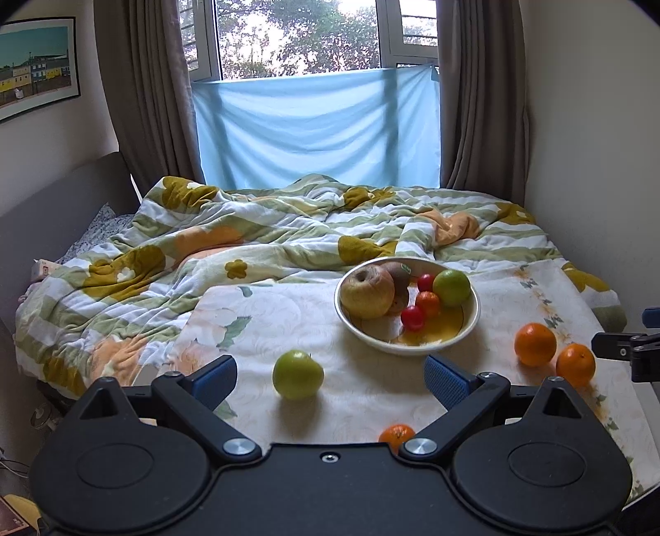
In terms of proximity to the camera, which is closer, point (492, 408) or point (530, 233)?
point (492, 408)

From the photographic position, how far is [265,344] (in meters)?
0.391

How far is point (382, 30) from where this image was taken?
1.086 metres

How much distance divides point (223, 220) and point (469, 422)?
0.996 m

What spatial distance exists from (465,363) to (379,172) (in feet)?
4.575

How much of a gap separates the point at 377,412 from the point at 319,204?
97.8 cm

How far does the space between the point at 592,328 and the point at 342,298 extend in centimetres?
38.3

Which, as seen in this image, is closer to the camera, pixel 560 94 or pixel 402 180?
pixel 560 94

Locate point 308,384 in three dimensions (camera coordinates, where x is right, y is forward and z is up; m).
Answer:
(-0.022, 0.302, -0.098)

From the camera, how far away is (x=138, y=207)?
56.06 inches

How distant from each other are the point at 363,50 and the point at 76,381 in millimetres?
1776

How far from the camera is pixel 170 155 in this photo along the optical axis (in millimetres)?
1311

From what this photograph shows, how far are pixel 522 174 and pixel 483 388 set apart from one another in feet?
5.043

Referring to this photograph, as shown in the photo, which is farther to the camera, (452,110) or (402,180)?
(402,180)

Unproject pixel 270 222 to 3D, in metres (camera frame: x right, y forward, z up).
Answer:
(-0.201, 1.012, 0.221)

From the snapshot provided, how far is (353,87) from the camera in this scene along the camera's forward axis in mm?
1283

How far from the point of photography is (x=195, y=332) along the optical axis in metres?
0.416

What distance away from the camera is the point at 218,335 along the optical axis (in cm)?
41.2

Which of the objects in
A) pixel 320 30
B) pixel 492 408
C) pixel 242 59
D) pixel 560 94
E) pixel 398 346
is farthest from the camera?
pixel 242 59

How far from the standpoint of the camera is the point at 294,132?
56.63 inches

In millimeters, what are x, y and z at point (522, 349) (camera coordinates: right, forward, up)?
(228, 310, -73)

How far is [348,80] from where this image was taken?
4.137ft

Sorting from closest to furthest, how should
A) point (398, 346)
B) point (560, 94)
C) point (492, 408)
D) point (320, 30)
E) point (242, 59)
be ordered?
point (492, 408)
point (398, 346)
point (560, 94)
point (320, 30)
point (242, 59)
